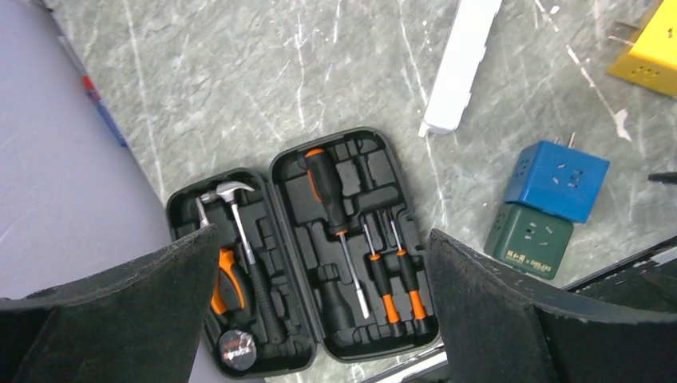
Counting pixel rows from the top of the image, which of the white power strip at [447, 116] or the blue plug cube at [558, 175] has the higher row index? The blue plug cube.
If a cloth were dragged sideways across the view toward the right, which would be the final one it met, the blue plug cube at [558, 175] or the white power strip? The blue plug cube.
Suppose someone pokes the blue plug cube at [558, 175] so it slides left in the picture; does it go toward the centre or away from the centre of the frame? Toward the centre.
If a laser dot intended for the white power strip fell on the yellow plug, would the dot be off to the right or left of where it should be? Right.
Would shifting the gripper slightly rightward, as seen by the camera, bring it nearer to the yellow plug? Yes.
